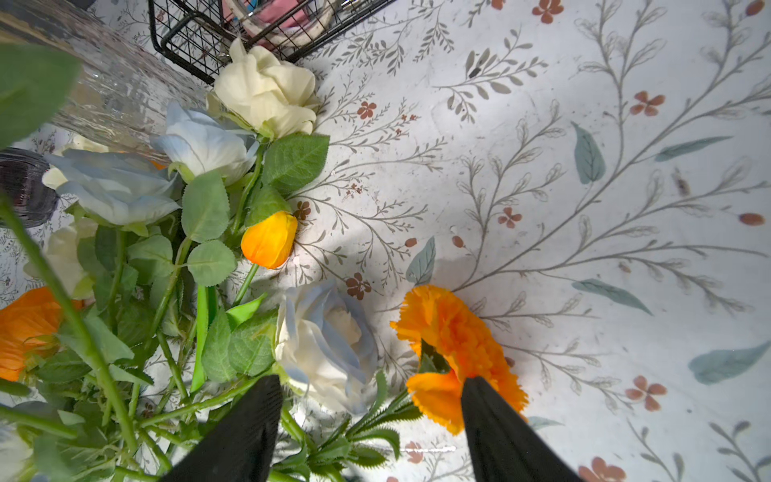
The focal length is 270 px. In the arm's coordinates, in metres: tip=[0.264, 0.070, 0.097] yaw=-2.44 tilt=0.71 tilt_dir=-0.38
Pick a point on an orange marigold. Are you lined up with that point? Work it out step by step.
Orange marigold: pixel (451, 330)
Spot straight below the gripper: (416, 348)
Error right in the image: about 0.021 m
Error up in the image: about 0.012 m
Image right, in the arm's axes = (cos(yaw), sin(yaw)) = (cos(-2.44), sin(-2.44)) = (-0.764, -0.645)
Image up, in the arm's axes = (-sin(yaw), cos(yaw)) = (0.645, -0.764)
Move = error right * image right + error up * image up = 0.021 * (-0.764, -0.645) + 0.012 * (0.645, -0.764) = (-0.008, -0.023) m
Target = tip + move = (0.264, 0.070) + (-0.008, -0.023) = (0.256, 0.047) m
Length of the move = sqrt((-0.008)^2 + (-0.023)^2) = 0.024 m
Lined up (within 0.02 m)? 0.024 >= 0.02, so no
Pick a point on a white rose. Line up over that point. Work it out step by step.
White rose: pixel (325, 346)
Spot straight below the gripper: (416, 348)
Error right in the image: about -0.047 m
Error up in the image: about 0.000 m
Image right, in the arm's axes = (cos(yaw), sin(yaw)) = (cos(-2.44), sin(-2.44)) = (-0.764, -0.645)
Image up, in the arm's axes = (-sin(yaw), cos(yaw)) = (0.645, -0.764)
Move = error right * image right + error up * image up = -0.047 * (-0.764, -0.645) + 0.000 * (0.645, -0.764) = (0.036, 0.030) m
Target = tip + move = (0.264, 0.070) + (0.036, 0.030) = (0.300, 0.100) m
Length of the move = sqrt(0.036^2 + 0.030^2) = 0.047 m
Already lined up (within 0.02 m)? 0.047 >= 0.02, so no
